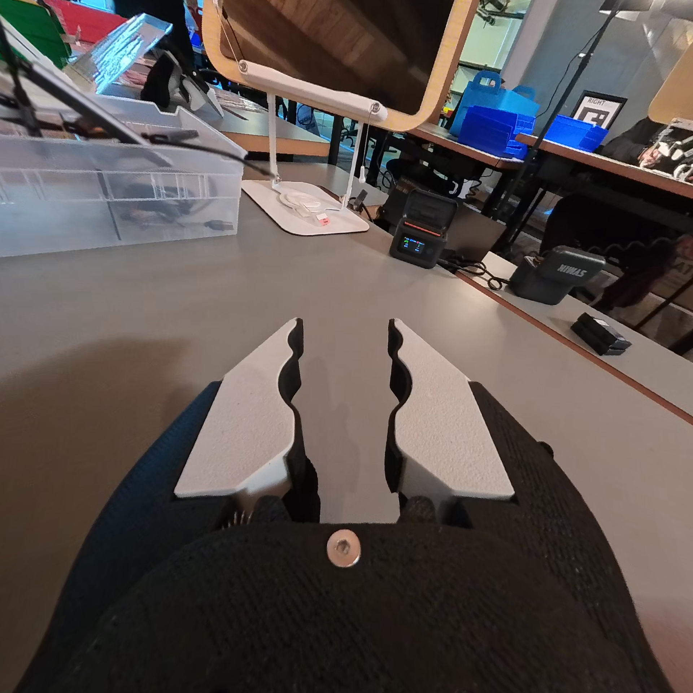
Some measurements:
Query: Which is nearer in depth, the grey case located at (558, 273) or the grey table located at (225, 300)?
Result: the grey table
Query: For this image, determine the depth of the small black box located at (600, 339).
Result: roughly 383mm
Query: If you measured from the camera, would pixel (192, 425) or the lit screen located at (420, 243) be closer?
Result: pixel (192, 425)
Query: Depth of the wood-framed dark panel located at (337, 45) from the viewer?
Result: roughly 383mm
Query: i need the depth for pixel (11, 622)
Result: roughly 120mm
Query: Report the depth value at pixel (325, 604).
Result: roughly 44mm
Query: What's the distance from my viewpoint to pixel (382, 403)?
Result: roughly 247mm
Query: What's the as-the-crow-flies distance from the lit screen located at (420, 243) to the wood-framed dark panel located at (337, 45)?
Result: roughly 277mm
